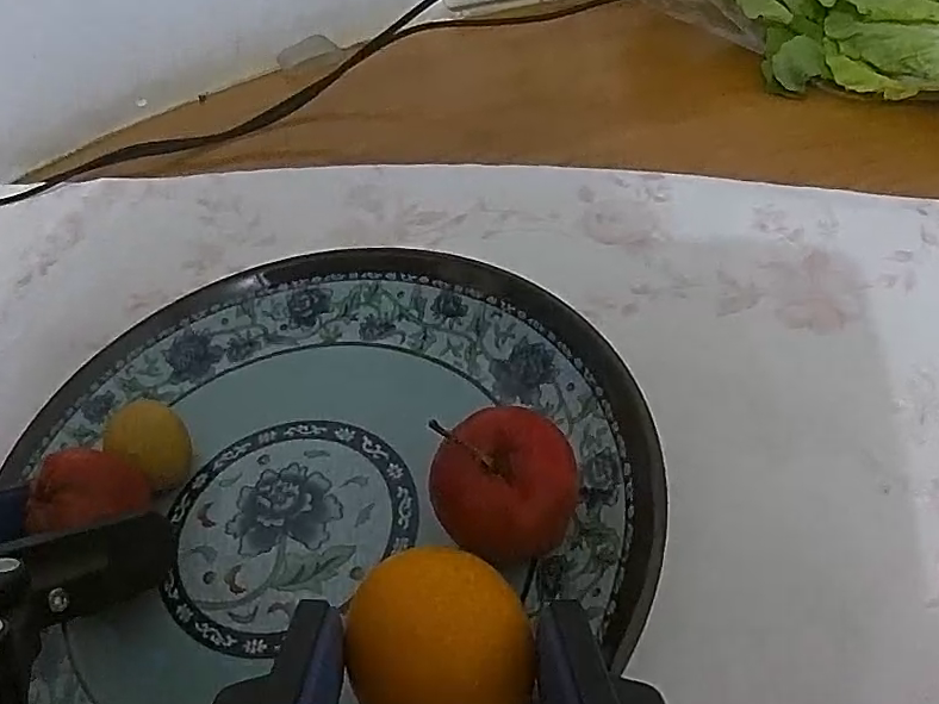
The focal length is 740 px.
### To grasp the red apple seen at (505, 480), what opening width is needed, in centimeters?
2.9 centimeters or so.

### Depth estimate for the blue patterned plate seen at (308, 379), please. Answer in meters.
0.204 meters from the camera.

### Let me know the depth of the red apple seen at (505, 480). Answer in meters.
Its depth is about 0.137 meters.

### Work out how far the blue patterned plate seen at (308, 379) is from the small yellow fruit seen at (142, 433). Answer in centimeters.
Around 5.0 centimeters, point to point.

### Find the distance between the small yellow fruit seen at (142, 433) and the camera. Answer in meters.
Estimated at 0.176 meters.

